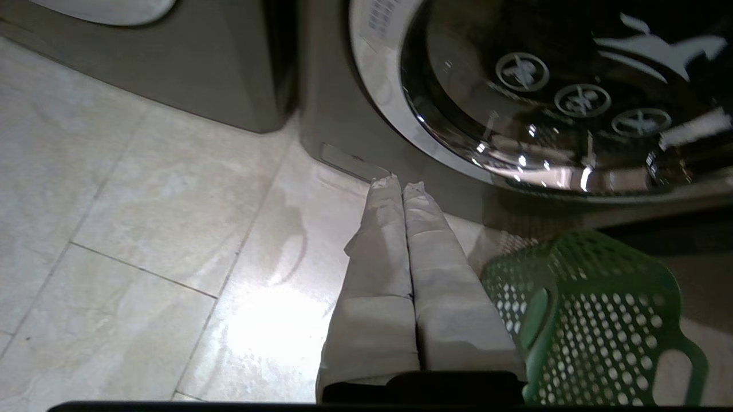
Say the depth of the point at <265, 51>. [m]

0.561 meters

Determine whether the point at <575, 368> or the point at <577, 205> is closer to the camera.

the point at <577, 205>

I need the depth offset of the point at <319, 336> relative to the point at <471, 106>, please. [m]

0.343 meters

